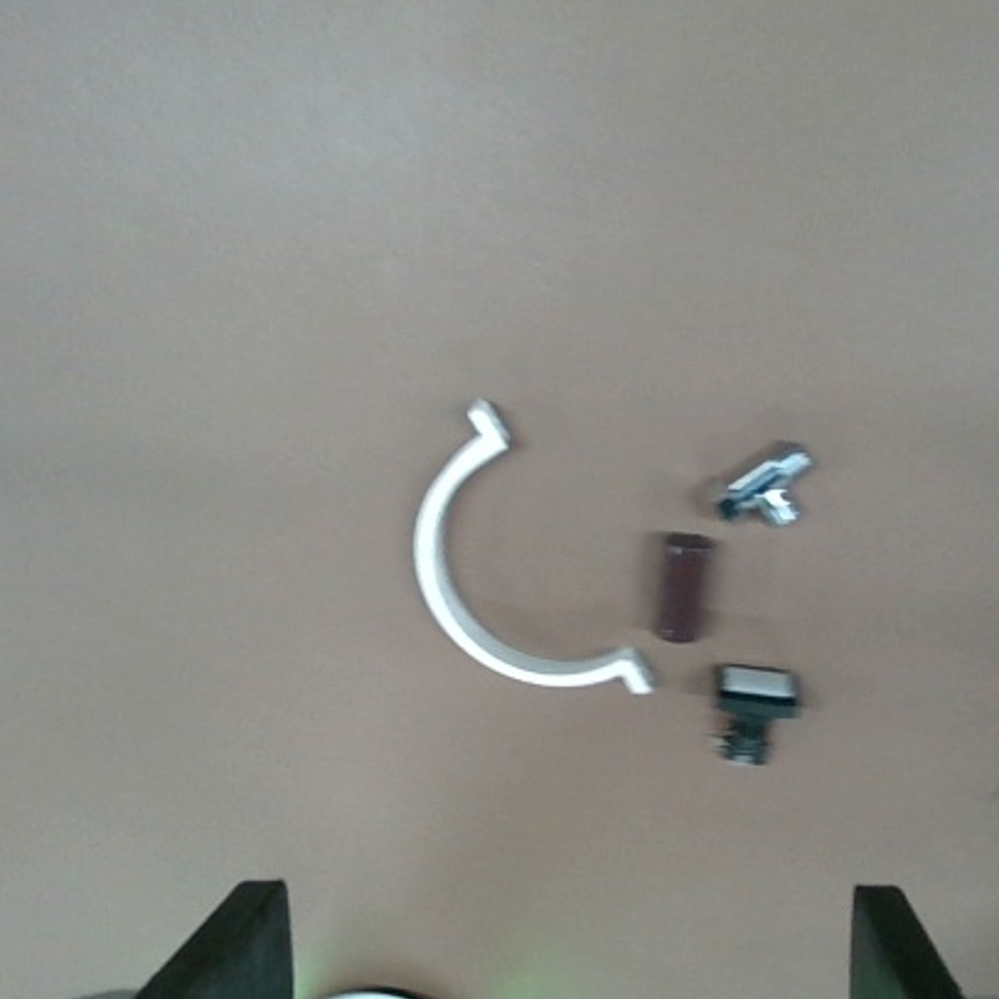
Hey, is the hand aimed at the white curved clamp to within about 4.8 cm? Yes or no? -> Yes.
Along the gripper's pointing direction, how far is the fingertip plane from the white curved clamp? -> 41.8 cm.
